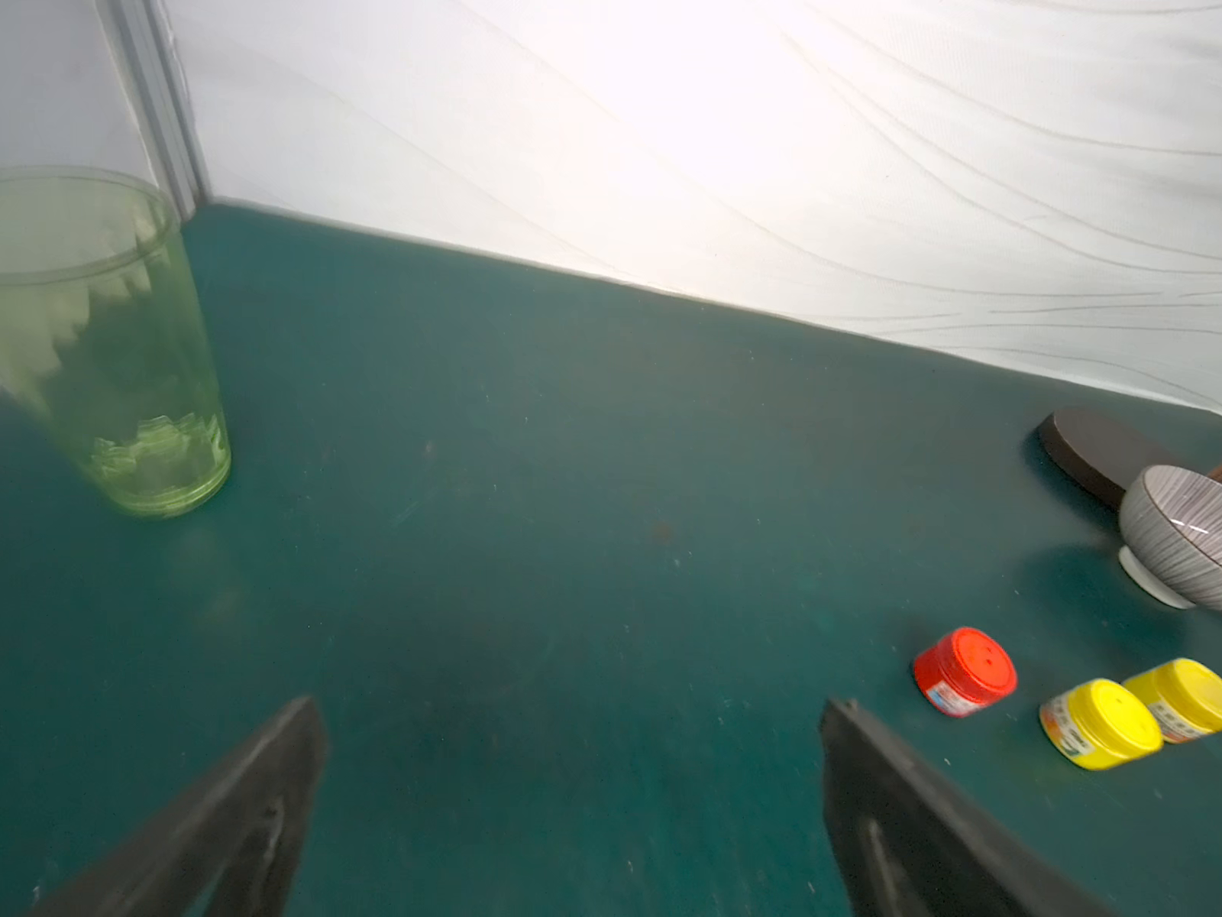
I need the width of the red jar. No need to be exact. 4 centimeters
